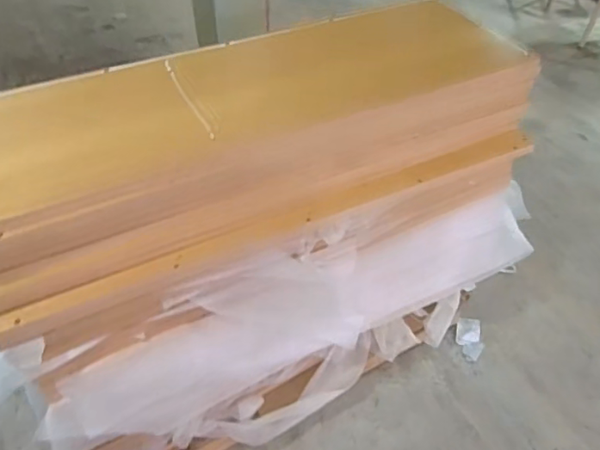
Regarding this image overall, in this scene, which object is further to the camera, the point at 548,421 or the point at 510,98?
the point at 548,421

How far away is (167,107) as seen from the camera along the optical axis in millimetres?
1047

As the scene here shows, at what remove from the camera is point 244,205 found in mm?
1034

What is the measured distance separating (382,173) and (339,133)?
0.504ft

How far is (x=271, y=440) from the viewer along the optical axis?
1.418 metres

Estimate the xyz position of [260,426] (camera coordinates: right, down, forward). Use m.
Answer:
(-0.100, 0.521, 1.393)

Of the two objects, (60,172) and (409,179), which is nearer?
(60,172)

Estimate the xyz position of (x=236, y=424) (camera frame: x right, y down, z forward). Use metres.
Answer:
(-0.158, 0.503, 1.359)

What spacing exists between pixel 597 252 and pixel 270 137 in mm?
1483

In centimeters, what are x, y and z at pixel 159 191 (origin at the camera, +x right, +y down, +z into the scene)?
(-24.2, -6.0, 94.2)

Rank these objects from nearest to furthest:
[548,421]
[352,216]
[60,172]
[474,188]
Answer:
[60,172] → [352,216] → [474,188] → [548,421]

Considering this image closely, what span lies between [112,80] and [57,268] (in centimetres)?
40.4

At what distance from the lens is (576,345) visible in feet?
5.339

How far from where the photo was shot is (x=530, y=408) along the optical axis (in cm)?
150.2

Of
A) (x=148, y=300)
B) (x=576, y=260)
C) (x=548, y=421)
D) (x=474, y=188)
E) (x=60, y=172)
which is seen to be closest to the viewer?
(x=60, y=172)

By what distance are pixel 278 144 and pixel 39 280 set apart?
1.570 feet

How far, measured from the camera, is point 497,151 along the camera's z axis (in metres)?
1.219

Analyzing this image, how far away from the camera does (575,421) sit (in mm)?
1461

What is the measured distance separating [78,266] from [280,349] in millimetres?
524

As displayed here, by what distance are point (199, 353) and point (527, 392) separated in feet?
3.248

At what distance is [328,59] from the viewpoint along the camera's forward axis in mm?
1212

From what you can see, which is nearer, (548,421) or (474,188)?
(474,188)

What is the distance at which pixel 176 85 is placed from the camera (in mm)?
1087
